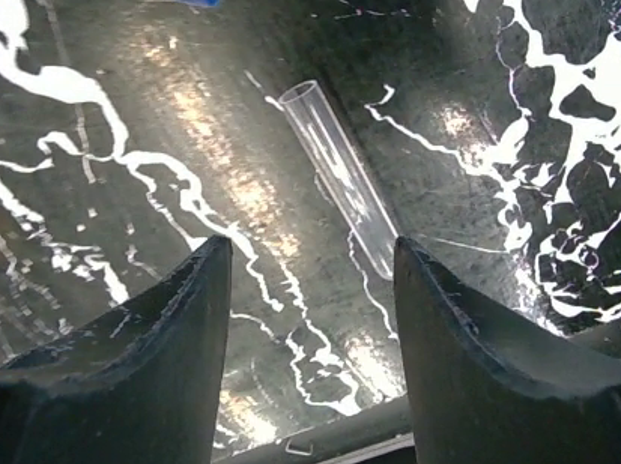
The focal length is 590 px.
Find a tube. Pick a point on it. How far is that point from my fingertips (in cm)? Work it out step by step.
Where the fingertips would meet: pixel (314, 257), depth ≈ 14.9 cm
Tube: pixel (307, 107), depth ≈ 18.8 cm
Ahead = object depth - fingertip depth = 18.8 - 14.9 = 3.9 cm
Right of the fingertips ≈ -0.3 cm
Down from the fingertips ≈ -4.3 cm
Distance = √(ahead² + right² + down²) = √(3.9² + (-0.3)² + (-4.3)²) = 5.8 cm
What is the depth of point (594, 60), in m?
0.18
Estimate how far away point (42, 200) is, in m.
0.21
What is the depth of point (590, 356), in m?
0.08
